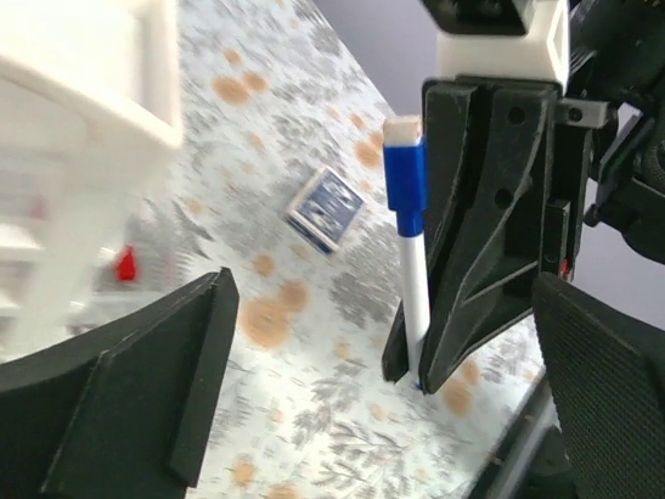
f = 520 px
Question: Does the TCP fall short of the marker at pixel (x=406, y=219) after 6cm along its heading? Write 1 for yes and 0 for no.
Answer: 0

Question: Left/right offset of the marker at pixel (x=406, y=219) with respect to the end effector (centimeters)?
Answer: 0.8 right

